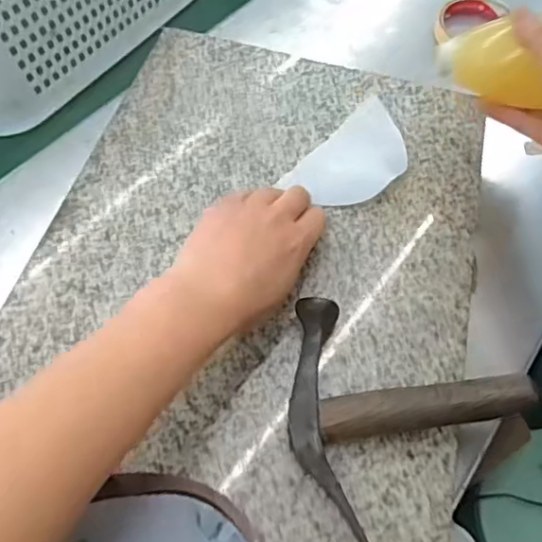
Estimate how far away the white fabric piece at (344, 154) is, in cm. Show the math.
Edges: (279, 188), (377, 96)
Actual size ≈ 10.8 cm
Size in pixels = √((377 - 279)² + (188 - 96)²) = 134 px
Focal length ≈ 580 px
Distance = focal length × actual size / size in pixels = 580 × 10.8 / 134 = 46.7 cm
